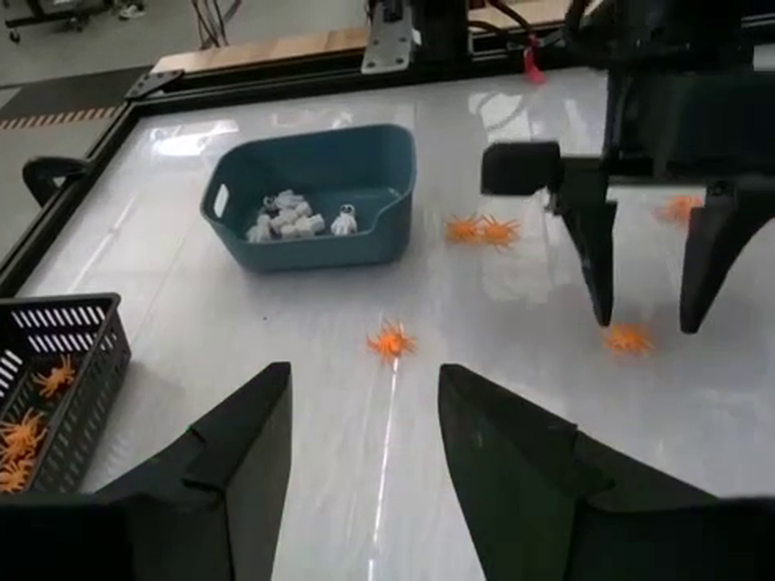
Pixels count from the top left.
> If someone accidentally deleted half the image and the spider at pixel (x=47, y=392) vanished, which half went, left or right?
A) left B) right
A) left
> If only the right half of the picture were blacked out, would the spider be mostly blacked out too?
A) yes B) no
B) no
